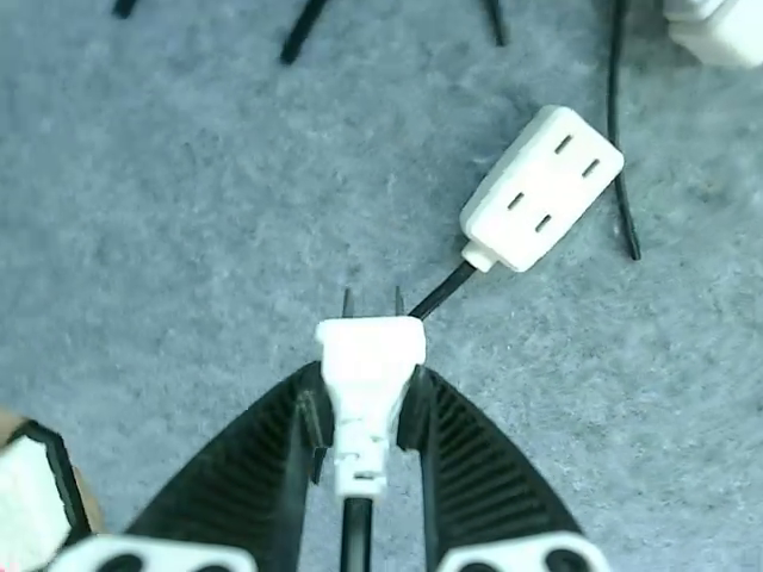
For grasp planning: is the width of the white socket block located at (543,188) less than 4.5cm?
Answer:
yes
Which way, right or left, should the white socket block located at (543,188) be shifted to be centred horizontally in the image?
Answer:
left
